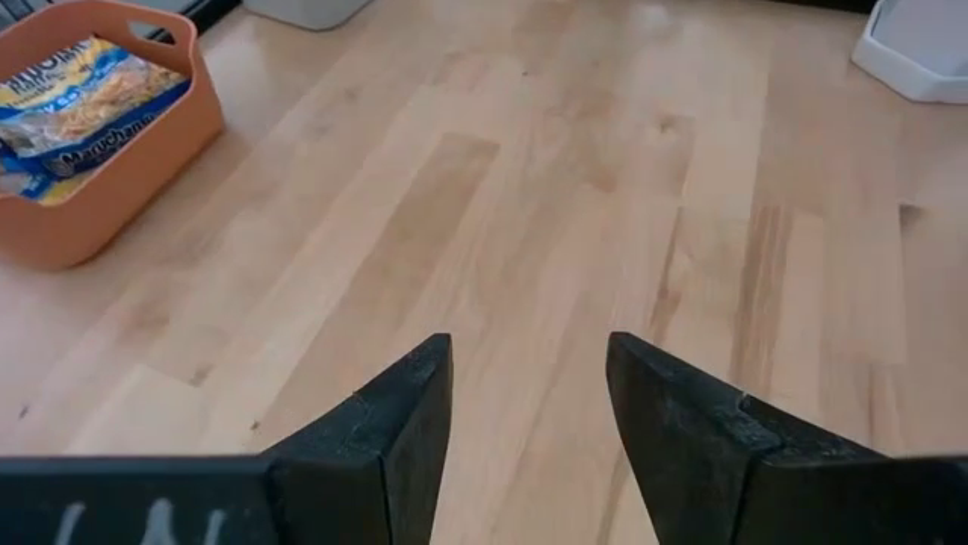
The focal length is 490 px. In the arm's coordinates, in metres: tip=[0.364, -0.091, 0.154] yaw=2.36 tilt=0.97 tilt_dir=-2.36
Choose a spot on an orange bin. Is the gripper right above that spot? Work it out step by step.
Orange bin: pixel (55, 235)
Going straight down, the gripper lands at: (510, 505)
Error right in the image ≈ -0.282 m
Error up in the image ≈ 0.150 m
Image right, in the arm's axes = (cos(yaw), sin(yaw)) = (cos(2.36), sin(2.36)) = (-0.710, 0.704)
Image up, in the arm's axes = (-sin(yaw), cos(yaw)) = (-0.704, -0.710)
Move = error right × image right + error up × image up = -0.282 × (-0.710, 0.704) + 0.150 × (-0.704, -0.710) = (0.095, -0.305) m
Target = tip + move = (0.364, -0.091) + (0.095, -0.305) = (0.459, -0.396) m
Length of the move = √(0.095² + (-0.305)²) = 0.319 m
Lined up (within 0.02 m)? 0.319 ≥ 0.02, so no
